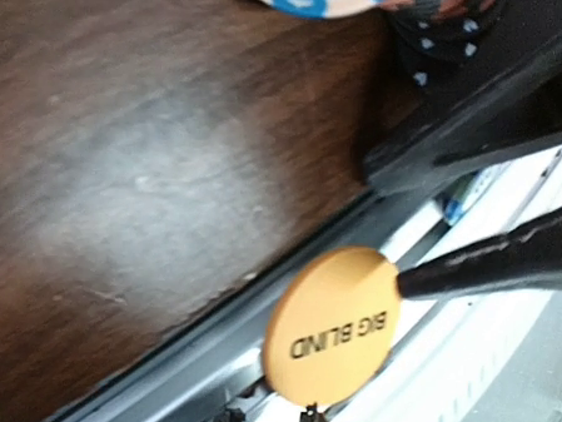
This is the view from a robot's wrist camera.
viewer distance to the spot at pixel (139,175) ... 7.6 cm.
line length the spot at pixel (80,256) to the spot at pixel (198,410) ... 4.9 cm.
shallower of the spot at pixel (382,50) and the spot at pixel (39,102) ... The spot at pixel (39,102).
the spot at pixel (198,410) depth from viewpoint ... 9.4 cm.
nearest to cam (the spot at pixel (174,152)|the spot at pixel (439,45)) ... The spot at pixel (174,152).
